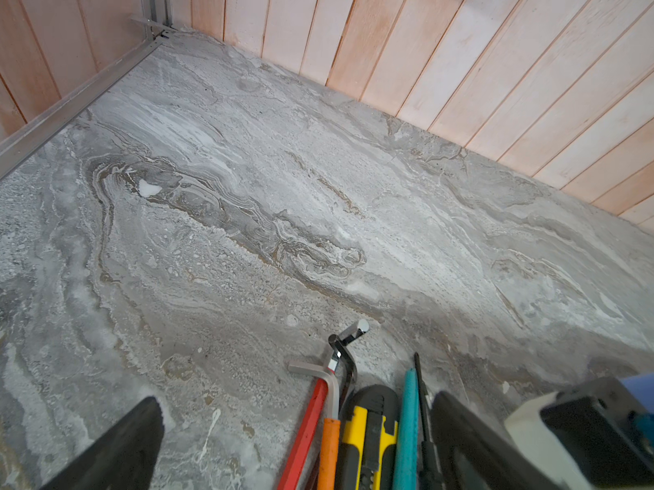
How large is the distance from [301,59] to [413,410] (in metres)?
0.498

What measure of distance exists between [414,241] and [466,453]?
0.281 metres

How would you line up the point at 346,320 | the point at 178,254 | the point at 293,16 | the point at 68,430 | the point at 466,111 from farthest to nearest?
the point at 466,111
the point at 293,16
the point at 346,320
the point at 178,254
the point at 68,430

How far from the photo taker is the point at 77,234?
206 millimetres

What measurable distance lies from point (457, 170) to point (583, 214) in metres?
0.256

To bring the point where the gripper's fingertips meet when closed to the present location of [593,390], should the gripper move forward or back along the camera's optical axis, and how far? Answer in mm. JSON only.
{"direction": "forward", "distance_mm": 40}

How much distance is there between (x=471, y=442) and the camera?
76mm

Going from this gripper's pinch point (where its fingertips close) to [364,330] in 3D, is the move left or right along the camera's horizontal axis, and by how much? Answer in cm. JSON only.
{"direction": "right", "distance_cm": 4.1}

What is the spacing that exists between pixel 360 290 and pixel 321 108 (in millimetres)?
283

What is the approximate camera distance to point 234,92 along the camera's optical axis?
1.228 ft

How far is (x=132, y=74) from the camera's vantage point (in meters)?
0.322

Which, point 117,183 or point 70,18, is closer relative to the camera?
point 117,183

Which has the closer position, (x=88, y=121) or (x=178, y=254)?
(x=178, y=254)

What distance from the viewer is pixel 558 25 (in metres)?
0.422

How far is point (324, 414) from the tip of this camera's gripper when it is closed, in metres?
0.137

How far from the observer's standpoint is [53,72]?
0.303 m

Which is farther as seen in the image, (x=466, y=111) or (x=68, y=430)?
(x=466, y=111)

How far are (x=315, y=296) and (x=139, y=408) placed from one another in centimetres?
18.6

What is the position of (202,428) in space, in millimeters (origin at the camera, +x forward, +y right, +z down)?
(176, -85, 116)

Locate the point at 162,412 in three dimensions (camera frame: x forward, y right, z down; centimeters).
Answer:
(17.1, -11.1, 10.5)

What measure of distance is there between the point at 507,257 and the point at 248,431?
37.4 centimetres

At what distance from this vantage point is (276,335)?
0.743 ft

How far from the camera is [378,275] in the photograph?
0.299m

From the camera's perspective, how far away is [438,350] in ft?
0.912

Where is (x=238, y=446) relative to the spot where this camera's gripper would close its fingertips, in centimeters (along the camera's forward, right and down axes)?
(8.7, -4.9, 7.5)

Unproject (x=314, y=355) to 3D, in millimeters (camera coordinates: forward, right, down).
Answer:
(230, -12, 88)

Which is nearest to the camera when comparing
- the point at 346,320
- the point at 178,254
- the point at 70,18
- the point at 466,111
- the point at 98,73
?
the point at 178,254
